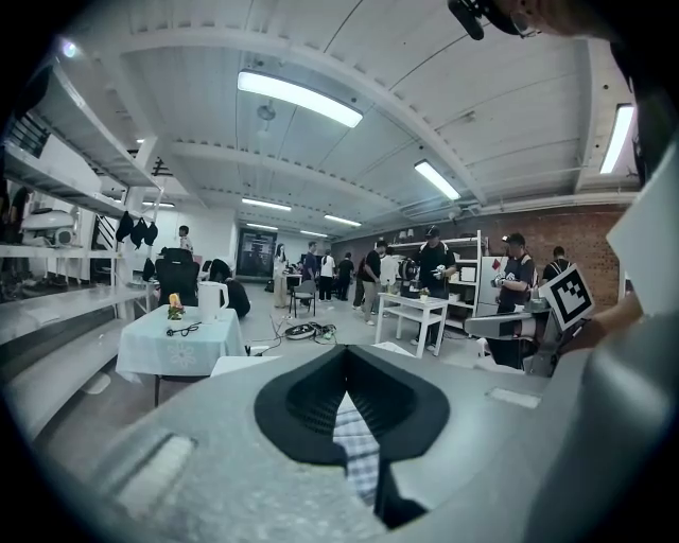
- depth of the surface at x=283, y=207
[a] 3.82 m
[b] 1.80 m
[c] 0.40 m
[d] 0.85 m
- a
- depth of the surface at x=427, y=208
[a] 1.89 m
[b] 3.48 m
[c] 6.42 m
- b
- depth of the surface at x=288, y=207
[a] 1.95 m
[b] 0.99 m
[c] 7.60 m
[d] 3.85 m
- d
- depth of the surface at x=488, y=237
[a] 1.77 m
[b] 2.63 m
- b
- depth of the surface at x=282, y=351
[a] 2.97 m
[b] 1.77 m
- b
